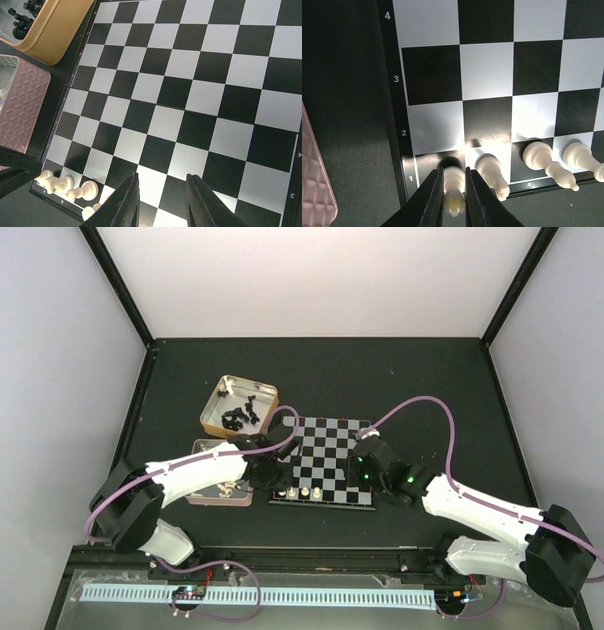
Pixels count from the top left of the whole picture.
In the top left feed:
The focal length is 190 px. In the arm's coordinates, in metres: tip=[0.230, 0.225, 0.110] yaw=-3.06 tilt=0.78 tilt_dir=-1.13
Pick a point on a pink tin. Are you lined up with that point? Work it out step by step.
Pink tin: pixel (20, 112)
Going straight down, the gripper lands at: (194, 178)
Gap right in the image ≈ -0.240 m
Gap up in the image ≈ 0.086 m
Image right, in the arm's axes = (cos(yaw), sin(yaw)) = (cos(-3.06), sin(-3.06)) = (-0.997, -0.082)
Image up, in the arm's axes = (-sin(yaw), cos(yaw)) = (0.082, -0.997)
Move = gap right × image right + gap up × image up = -0.240 × (-0.997, -0.082) + 0.086 × (0.082, -0.997) = (0.246, -0.066) m
Target = tip + move = (0.230, 0.225) + (0.246, -0.066) = (0.476, 0.159) m
Length of the move = √(0.246² + (-0.066)²) = 0.255 m
Lined up (within 0.02 m)? 0.255 ≥ 0.02, so no
